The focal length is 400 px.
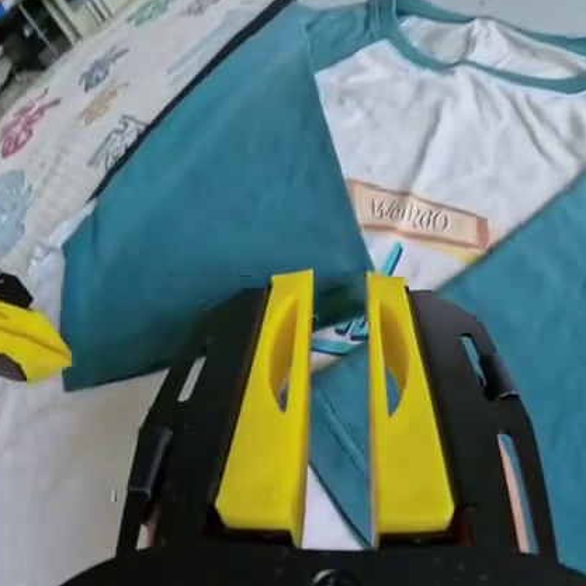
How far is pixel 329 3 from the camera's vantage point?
0.358 metres

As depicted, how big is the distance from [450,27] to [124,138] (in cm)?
33.8

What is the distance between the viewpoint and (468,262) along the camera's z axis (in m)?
0.203

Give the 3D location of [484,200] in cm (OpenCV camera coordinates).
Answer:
(11.2, -5.5, 21.3)

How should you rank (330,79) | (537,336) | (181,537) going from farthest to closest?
(330,79)
(537,336)
(181,537)

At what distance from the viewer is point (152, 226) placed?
29.0 cm

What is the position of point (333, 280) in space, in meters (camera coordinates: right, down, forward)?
(0.023, -0.007, 0.224)

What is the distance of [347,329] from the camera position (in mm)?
212

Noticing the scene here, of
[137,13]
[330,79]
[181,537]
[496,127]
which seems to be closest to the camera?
[181,537]

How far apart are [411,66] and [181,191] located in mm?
205

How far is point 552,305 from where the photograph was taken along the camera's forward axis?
0.176m

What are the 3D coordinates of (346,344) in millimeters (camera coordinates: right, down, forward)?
(28, 28, 208)

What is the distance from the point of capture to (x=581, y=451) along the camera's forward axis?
5.74 inches

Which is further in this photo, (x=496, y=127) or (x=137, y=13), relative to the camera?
(x=137, y=13)

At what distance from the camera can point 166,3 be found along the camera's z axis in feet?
1.798

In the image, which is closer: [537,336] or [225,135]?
[537,336]

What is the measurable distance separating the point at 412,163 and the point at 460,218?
5.1 centimetres

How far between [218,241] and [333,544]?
0.194 meters

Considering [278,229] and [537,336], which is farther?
[278,229]

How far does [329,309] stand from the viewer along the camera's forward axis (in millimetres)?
218

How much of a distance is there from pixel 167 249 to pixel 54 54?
7.433 feet

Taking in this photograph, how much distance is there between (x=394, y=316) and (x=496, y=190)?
163 mm

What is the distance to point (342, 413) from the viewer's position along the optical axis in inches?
7.62
